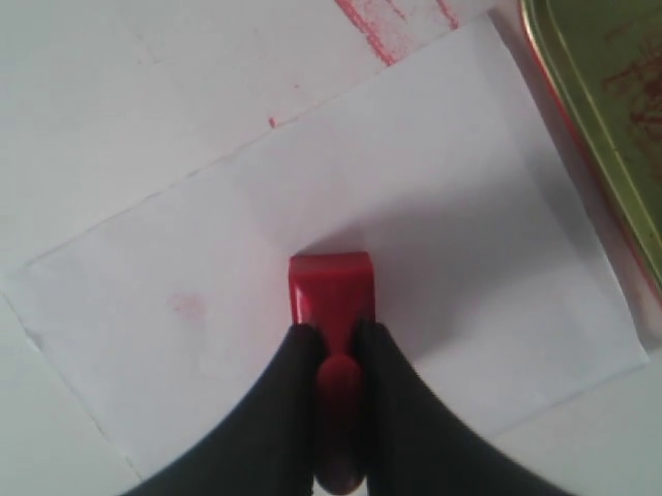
(1) Is the spot at pixel x=278, y=217 in excess of 7 cm from the lens? (yes/no)
Solution: Yes.
(2) How far away does the spot at pixel x=517, y=376 sit from the point where this was shot? (in centimetres) Number only.
Solution: 14.6
(3) how far away is the spot at pixel x=21, y=360 from the spot at pixel x=517, y=376
(in centimetres) Number only.
Solution: 13.8
(4) how far between the spot at pixel x=369, y=84 and the spot at pixel x=190, y=74
(in centimetres) Number only.
Solution: 4.4
(5) What's the depth to the spot at pixel x=80, y=333? (in centimetres) Number only.
Solution: 13.9
(6) What is the distance between the camera and the spot at pixel x=107, y=206? (in centimetres) Number only.
Solution: 13.1
